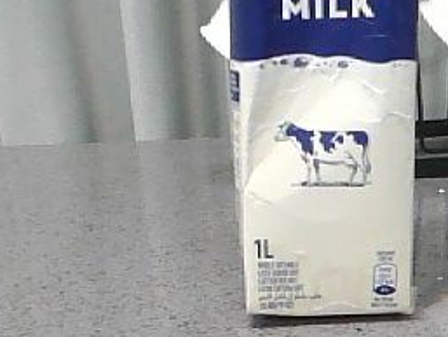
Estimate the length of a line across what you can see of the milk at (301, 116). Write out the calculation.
Actual size ≈ 7.3 cm
Edge pixels: (232, 116), (414, 116)
Apparent size = 414 − 232 = 182 px
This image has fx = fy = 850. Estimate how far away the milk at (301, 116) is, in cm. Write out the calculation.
Distance = focal length × actual size ÷ apparent size = 850 × 7.3 ÷ 182 = 34.1 cm
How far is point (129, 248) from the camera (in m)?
0.494
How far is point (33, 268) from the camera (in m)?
0.474
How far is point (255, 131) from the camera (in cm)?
34.8
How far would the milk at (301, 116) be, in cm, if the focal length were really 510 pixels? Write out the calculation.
Distance = focal length × actual size ÷ apparent size = 510 × 7.3 ÷ 182 = 20.5 cm
